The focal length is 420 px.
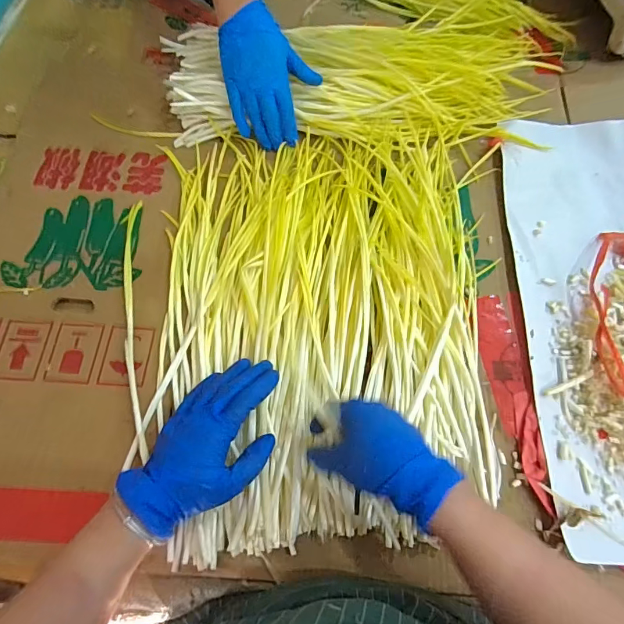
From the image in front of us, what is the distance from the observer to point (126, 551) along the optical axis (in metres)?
0.330

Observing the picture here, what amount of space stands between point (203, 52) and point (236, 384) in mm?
493

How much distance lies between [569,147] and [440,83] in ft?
0.633

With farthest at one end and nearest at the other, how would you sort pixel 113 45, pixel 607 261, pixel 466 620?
pixel 113 45, pixel 607 261, pixel 466 620

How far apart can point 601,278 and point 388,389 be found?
301 millimetres

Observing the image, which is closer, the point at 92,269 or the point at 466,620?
the point at 466,620

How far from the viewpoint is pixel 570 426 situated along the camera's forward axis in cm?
43.2

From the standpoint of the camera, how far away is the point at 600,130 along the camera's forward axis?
56.4 cm

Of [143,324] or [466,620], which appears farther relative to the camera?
[143,324]

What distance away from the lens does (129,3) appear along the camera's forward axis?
72.1 centimetres

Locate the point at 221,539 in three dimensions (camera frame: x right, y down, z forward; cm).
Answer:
(-8.4, 21.2, 38.7)

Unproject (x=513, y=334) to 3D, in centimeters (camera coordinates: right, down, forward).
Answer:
(23.3, 2.6, 48.1)

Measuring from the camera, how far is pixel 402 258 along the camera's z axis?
1.603 feet

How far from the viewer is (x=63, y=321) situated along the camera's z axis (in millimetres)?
484

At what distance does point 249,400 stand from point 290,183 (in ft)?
0.914

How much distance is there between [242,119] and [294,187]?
0.131 metres

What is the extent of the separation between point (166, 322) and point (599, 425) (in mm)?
479

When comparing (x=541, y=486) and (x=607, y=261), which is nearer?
(x=541, y=486)

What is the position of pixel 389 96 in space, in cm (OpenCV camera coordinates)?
(10.5, -29.1, 56.2)

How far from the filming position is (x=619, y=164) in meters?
0.551

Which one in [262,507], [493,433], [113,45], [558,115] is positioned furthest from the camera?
[113,45]

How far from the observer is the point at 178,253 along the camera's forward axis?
506 mm

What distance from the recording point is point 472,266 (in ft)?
1.683
